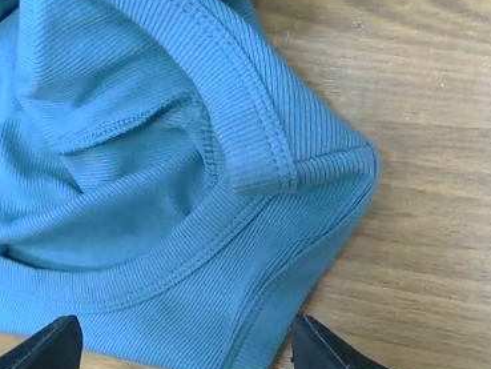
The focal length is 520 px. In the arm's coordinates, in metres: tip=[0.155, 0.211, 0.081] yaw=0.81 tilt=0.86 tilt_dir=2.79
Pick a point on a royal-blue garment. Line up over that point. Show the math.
Royal-blue garment: pixel (40, 128)
Spot straight below the gripper: (248, 299)
Offset right in the picture ≈ -0.087 m
Offset up in the picture ≈ 0.069 m
Picture right, in the arm's axes = (cos(yaw), sin(yaw)) = (cos(0.81), sin(0.81)) = (0.689, 0.724)
Picture up, in the arm's axes = (-sin(yaw), cos(yaw)) = (-0.724, 0.689)
Move = offset right × picture right + offset up × picture up = -0.087 × (0.689, 0.724) + 0.069 × (-0.724, 0.689) = (-0.110, -0.015) m
Target = tip + move = (0.155, 0.211) + (-0.110, -0.015) = (0.045, 0.196) m
Distance to move = √((-0.110)² + (-0.015)²) = 0.111 m
Lined up already (within 0.02 m)? 0.111 ≥ 0.02, so no
